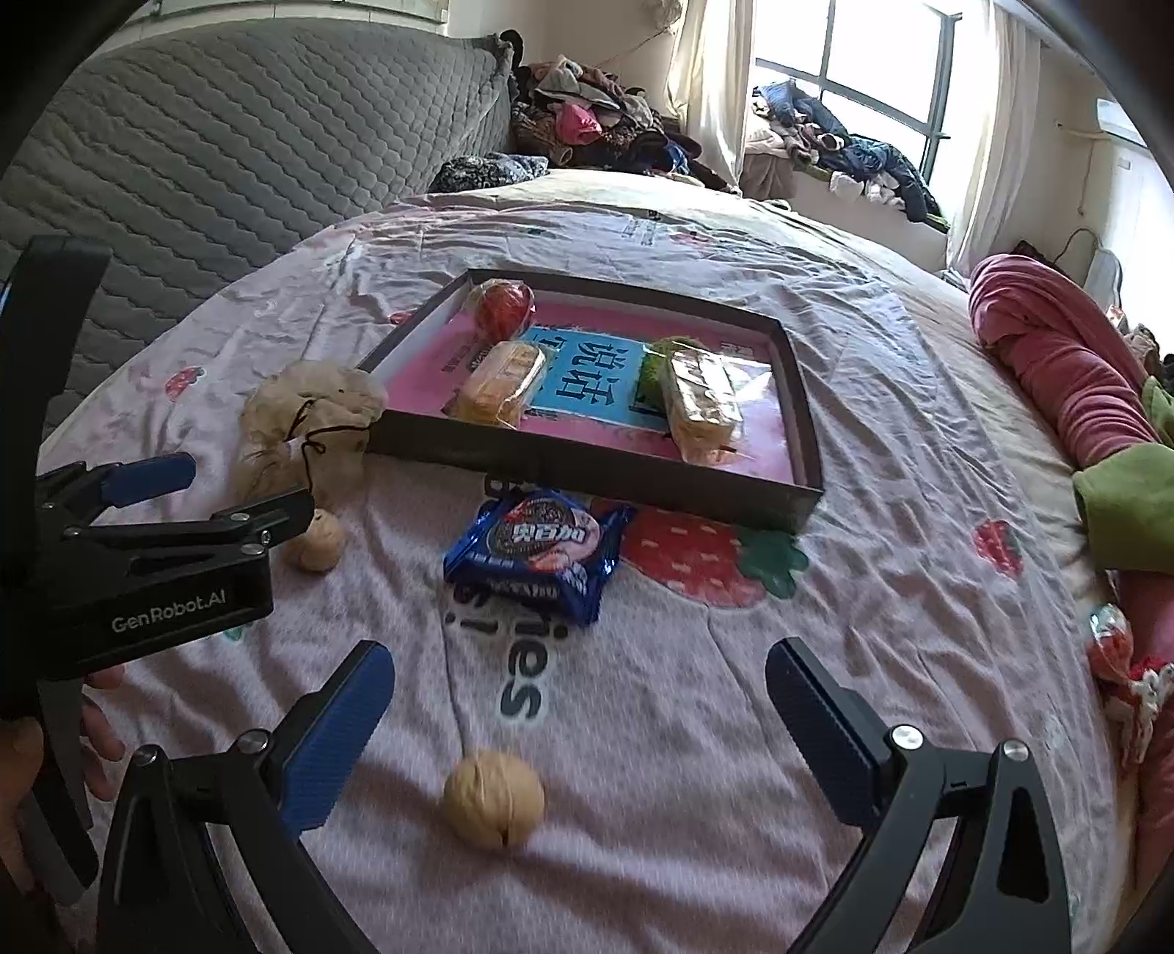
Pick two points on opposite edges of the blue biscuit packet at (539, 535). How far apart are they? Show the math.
True size ~ 5.5 cm
Edges: (518, 600), (554, 492)
Apparent size = sqrt((554 - 518)**2 + (600 - 492)**2) = 114 px
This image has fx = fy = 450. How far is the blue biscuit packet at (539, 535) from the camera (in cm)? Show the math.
Distance from the camera = focal length * true size / apparent size = 450 * 5.5 / 114 = 21.7 cm
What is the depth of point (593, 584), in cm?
19.2
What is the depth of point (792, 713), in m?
0.09
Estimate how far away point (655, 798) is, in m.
0.14
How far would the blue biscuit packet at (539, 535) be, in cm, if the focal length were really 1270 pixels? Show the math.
Distance from the camera = focal length * true size / apparent size = 1270 * 5.5 / 114 = 61.3 cm
